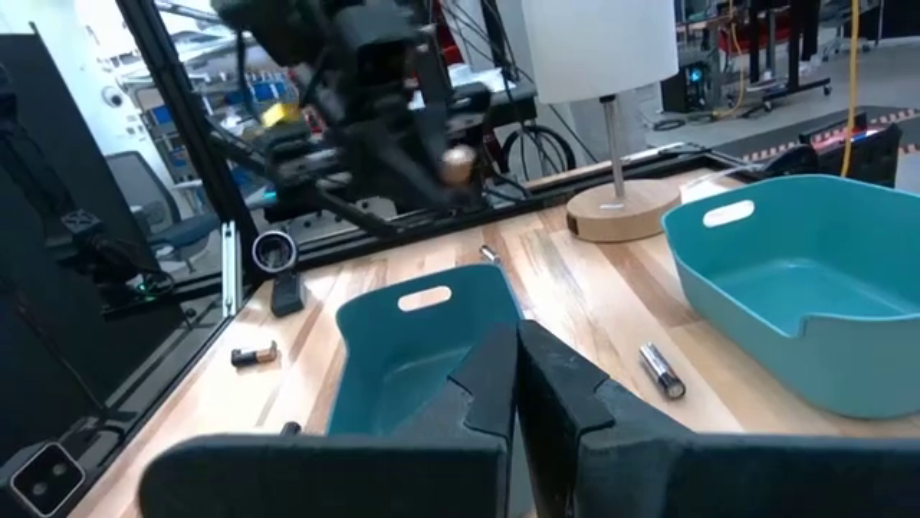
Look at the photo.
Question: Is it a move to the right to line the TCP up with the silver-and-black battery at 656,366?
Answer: yes

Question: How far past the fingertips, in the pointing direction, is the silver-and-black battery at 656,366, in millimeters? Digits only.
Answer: 191

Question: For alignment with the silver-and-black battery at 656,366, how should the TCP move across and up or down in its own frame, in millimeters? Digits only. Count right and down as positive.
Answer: [127, 132]

